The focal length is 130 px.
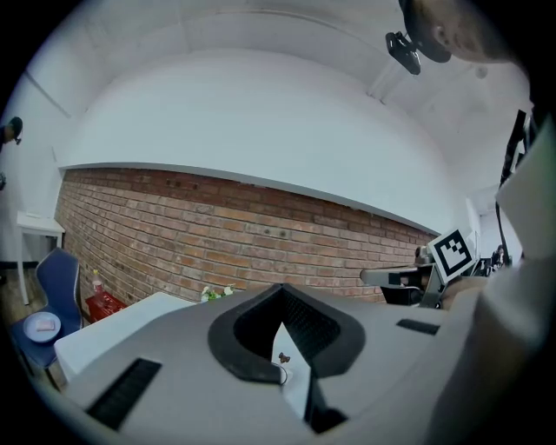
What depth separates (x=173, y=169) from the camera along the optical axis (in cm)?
57.7

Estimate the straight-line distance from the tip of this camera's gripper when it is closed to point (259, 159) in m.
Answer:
0.584

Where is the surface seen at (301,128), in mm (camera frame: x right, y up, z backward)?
(129, 520, -638)

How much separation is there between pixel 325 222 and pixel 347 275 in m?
0.349

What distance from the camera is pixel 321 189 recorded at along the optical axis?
1.974 feet

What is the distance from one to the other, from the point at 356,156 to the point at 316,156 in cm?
28.5

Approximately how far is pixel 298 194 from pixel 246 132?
0.433 meters

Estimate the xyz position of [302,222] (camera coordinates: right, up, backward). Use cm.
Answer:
(13.6, -0.6, -71.0)

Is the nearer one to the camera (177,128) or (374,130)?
(177,128)

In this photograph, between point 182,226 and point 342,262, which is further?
point 342,262

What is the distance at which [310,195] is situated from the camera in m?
0.680

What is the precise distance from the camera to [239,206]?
2.199 feet

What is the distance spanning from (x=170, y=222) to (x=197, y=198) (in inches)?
8.09

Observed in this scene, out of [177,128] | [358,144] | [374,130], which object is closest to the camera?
[177,128]

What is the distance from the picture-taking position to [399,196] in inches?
27.69

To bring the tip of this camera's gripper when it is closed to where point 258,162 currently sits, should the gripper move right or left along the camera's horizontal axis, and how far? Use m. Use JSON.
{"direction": "left", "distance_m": 0.099}

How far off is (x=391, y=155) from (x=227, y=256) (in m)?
1.322

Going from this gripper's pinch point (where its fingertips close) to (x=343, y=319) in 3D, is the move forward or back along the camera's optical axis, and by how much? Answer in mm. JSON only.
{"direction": "back", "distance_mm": 57}

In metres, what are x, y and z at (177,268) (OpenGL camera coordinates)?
(-0.533, -0.251, -0.574)

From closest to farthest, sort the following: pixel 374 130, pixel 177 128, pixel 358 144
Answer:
pixel 177 128 < pixel 358 144 < pixel 374 130

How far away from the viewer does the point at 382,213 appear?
27.62 inches

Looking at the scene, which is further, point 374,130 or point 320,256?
point 374,130

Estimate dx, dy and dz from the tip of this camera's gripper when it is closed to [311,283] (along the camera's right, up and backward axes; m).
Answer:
(0.176, -0.293, -0.558)

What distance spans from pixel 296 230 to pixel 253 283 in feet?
1.178

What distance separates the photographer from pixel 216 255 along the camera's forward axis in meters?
0.618

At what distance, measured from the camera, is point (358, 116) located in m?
0.752

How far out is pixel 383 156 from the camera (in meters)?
0.728
